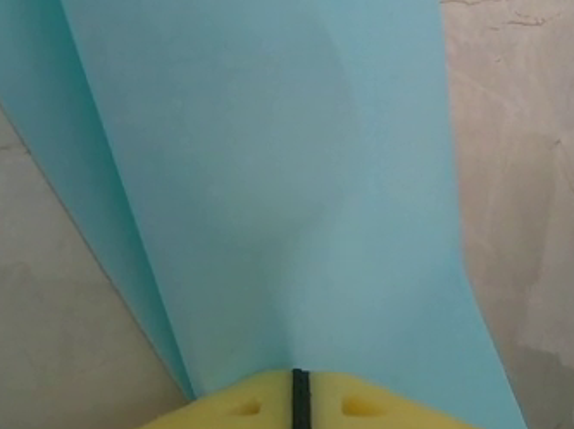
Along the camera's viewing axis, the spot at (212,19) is 3in out.
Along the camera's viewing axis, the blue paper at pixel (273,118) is 4in out.
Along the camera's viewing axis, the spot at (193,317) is 3in out.
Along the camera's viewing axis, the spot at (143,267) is 3in out.
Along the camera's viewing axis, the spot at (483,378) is 5in out.
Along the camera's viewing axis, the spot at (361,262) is 4in out.
